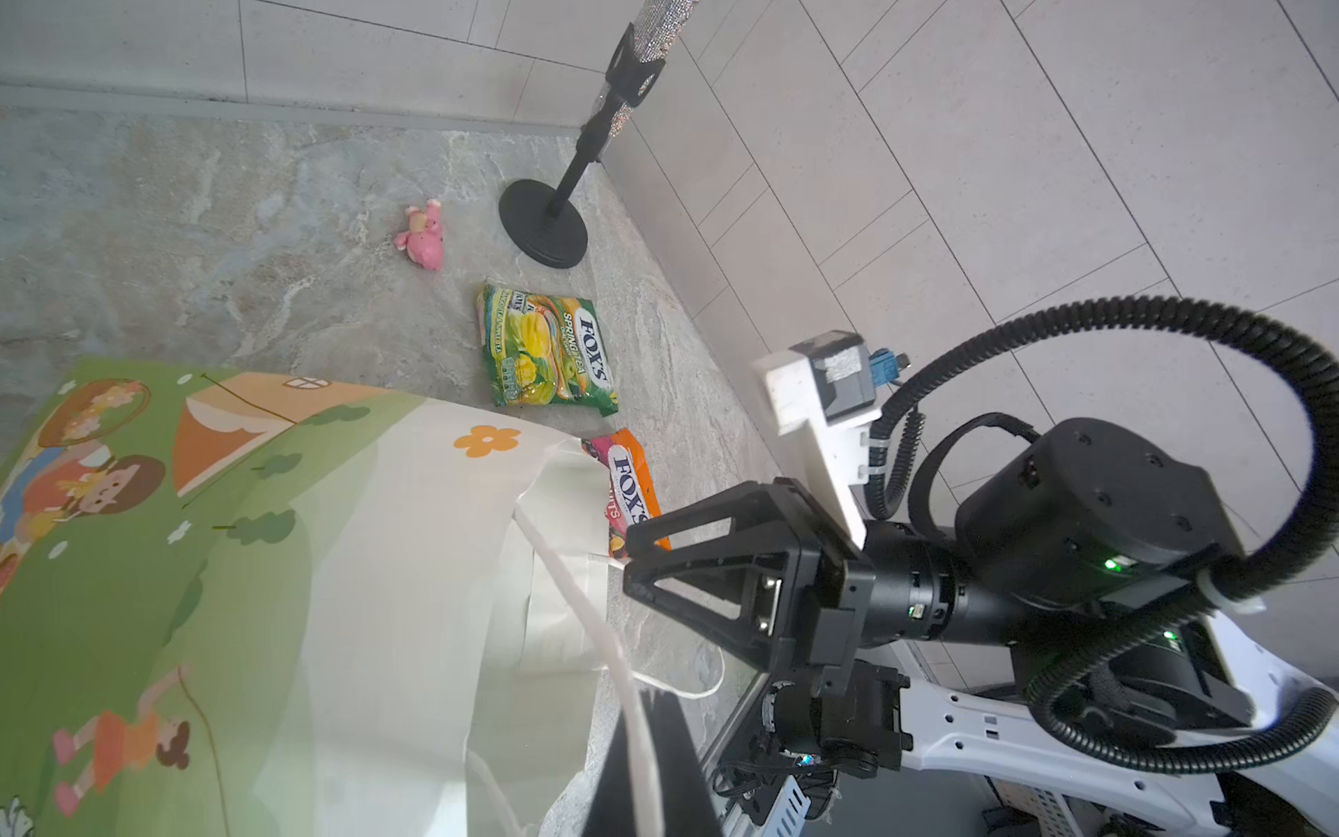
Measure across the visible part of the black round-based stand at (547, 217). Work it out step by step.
True size ≈ 8.3 cm
Endpoints: (522, 250), (563, 199)
Size in the image = √((563 − 522)² + (250 − 199)²) = 65 px
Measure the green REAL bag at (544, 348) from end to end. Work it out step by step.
True size ≈ 14.5 cm
Endpoints: (481, 343), (605, 354)
Size in the image = √((605 − 481)² + (354 − 343)²) = 124 px
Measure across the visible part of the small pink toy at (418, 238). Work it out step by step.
True size ≈ 5.8 cm
Endpoints: (417, 207), (420, 266)
Size in the image = √((420 − 417)² + (266 − 207)²) = 59 px
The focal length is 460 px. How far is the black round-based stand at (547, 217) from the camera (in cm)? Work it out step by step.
Depth = focal length × true size ÷ size in the image = 460 × 8.3 ÷ 65 = 58.7 cm
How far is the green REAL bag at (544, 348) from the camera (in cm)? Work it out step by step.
Depth = focal length × true size ÷ size in the image = 460 × 14.5 ÷ 124 = 53.8 cm
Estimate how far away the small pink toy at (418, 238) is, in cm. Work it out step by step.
Depth = focal length × true size ÷ size in the image = 460 × 5.8 ÷ 59 = 45.2 cm
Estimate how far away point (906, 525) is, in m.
0.247
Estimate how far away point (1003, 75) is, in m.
0.469
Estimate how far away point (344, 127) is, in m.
0.484
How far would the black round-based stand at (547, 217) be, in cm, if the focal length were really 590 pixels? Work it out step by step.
Depth = focal length × true size ÷ size in the image = 590 × 8.3 ÷ 65 = 75.3 cm
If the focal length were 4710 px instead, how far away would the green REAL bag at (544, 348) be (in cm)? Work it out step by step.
Depth = focal length × true size ÷ size in the image = 4710 × 14.5 ÷ 124 = 550.8 cm
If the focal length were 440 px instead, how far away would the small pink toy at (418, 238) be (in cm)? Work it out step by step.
Depth = focal length × true size ÷ size in the image = 440 × 5.8 ÷ 59 = 43.3 cm
